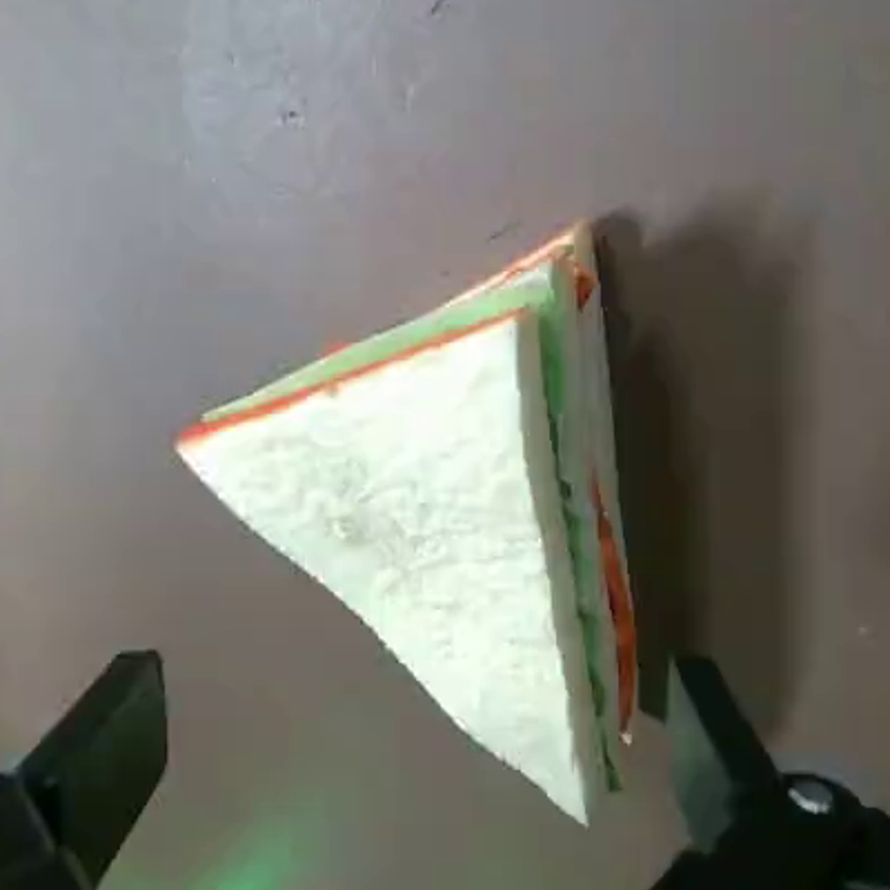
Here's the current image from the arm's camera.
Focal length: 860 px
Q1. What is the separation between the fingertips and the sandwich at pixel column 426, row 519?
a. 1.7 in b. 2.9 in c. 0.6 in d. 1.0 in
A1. a. 1.7 in

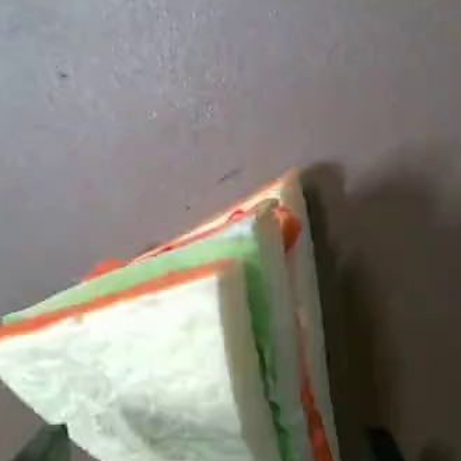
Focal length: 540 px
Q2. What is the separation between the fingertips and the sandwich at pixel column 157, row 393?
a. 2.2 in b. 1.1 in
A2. b. 1.1 in

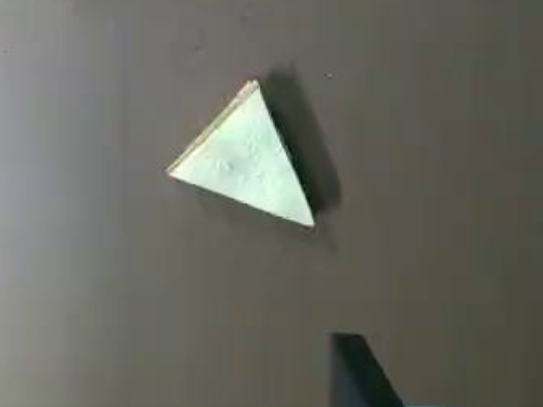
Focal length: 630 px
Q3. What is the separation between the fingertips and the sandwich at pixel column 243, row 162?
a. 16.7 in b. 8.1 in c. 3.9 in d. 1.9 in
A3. a. 16.7 in

